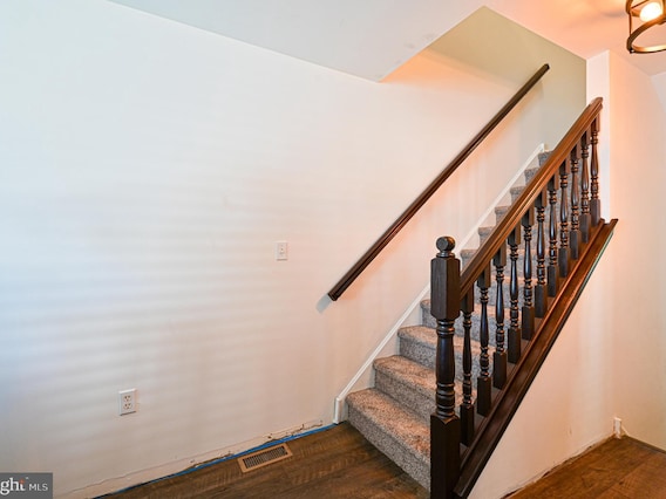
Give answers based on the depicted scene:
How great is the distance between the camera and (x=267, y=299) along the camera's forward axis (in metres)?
1.88

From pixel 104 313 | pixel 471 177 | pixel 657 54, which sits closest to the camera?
pixel 104 313

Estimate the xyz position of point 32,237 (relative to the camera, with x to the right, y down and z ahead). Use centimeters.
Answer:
(-124, -5, 144)

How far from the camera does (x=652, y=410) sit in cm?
209

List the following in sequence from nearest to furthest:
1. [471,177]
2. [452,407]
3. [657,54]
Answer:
[452,407] → [657,54] → [471,177]

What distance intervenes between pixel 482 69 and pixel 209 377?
3001 mm

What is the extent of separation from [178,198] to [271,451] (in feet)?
4.67

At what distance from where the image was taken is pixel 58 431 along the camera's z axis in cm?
149

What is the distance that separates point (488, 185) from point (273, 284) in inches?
80.9

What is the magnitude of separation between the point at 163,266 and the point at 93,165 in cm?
53

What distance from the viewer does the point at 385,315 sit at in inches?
89.0

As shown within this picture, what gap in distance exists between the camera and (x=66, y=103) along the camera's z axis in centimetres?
147

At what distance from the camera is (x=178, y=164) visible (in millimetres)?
1678

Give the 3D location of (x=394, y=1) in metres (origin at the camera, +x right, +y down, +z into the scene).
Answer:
(0.27, -1.09, 1.45)

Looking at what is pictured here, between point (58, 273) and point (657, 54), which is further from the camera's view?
point (657, 54)

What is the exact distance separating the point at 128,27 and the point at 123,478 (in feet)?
6.83

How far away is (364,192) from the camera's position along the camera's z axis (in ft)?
7.06

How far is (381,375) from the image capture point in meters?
2.12

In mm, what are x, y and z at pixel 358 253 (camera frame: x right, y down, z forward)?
(166, 26, 2129)

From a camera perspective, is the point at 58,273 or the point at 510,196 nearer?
the point at 58,273

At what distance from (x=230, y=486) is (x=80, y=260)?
4.04 feet

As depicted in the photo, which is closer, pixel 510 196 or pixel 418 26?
pixel 418 26

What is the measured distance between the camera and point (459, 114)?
2.56 metres
